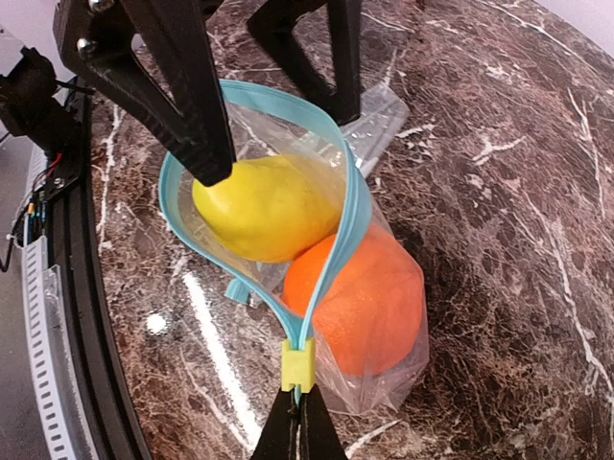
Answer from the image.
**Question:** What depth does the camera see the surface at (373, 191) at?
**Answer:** about 25.4 cm

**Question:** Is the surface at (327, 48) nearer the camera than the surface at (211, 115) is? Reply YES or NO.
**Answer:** NO

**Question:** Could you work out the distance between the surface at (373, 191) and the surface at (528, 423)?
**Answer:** about 21.1 cm

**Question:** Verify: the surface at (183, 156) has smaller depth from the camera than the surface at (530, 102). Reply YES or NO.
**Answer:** YES

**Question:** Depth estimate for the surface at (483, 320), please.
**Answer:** about 19.7 cm

